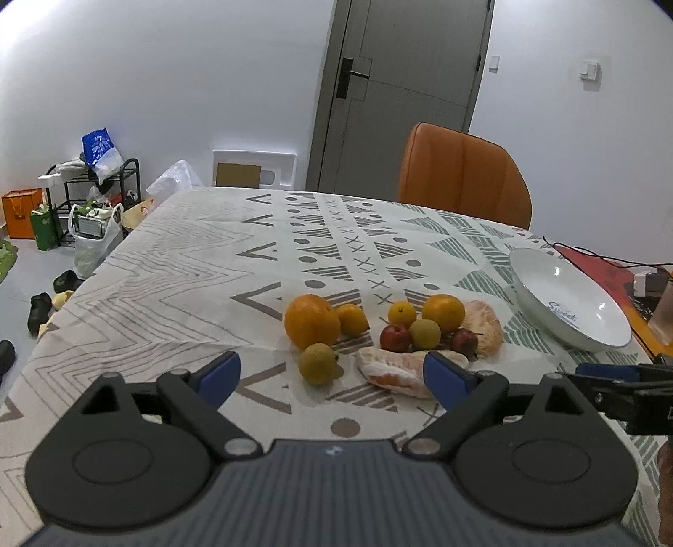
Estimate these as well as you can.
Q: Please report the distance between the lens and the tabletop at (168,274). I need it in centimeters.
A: Close to 26.6 cm.
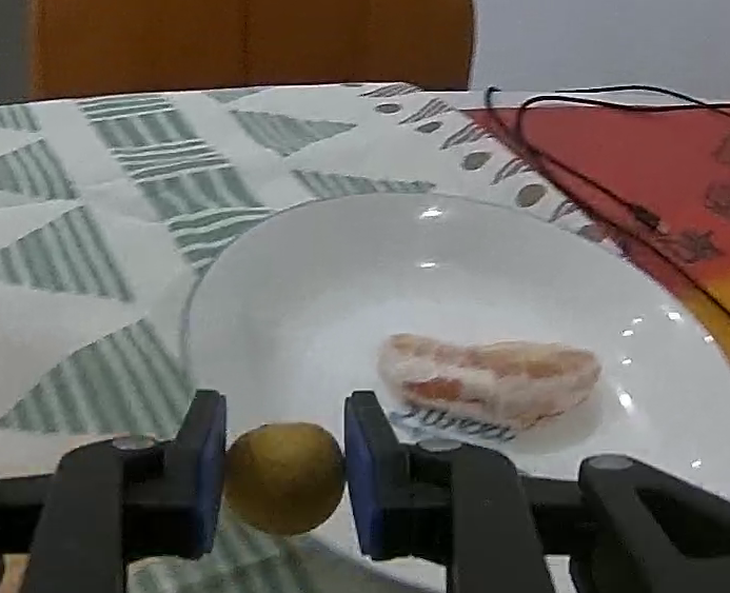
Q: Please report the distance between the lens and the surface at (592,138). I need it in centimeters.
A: Close to 56.0 cm.
